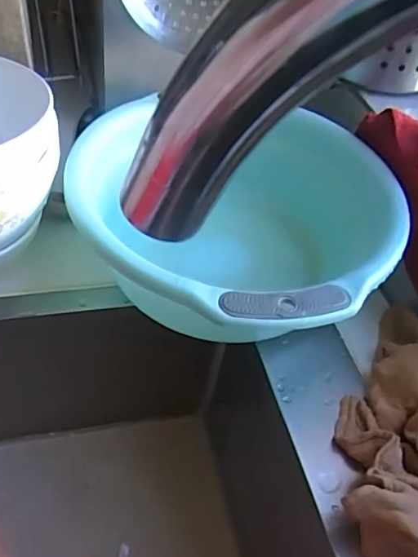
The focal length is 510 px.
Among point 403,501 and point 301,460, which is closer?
point 403,501

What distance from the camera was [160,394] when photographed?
55.2 cm

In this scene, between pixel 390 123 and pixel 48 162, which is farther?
pixel 390 123

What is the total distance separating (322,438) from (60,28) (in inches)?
25.81

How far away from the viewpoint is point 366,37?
0.291ft

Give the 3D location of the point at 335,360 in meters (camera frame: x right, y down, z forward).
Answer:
(0.101, 0.068, 0.424)

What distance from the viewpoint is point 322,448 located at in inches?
14.48

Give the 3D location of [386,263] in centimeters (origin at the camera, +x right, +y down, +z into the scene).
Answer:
(12.0, -0.9, 36.5)

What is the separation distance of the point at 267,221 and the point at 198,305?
19.5 centimetres

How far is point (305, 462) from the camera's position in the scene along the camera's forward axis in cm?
35.8

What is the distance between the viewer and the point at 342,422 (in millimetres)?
381

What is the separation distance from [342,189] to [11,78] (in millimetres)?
288

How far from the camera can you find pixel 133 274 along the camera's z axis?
12.94 inches

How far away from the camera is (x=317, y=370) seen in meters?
0.411

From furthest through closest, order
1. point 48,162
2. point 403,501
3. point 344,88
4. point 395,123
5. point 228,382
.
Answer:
point 228,382
point 344,88
point 395,123
point 48,162
point 403,501

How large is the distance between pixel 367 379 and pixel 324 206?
0.156 m

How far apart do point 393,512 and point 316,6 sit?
11.16 inches

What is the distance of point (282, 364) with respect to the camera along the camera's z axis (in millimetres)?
409

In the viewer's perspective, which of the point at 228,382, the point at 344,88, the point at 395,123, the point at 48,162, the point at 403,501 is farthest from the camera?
the point at 228,382

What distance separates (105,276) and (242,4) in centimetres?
36.6

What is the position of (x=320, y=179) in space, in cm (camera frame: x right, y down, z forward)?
(9.8, -8.8, 47.7)

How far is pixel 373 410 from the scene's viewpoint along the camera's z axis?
38.1cm

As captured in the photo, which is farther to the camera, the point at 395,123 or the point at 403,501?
the point at 395,123
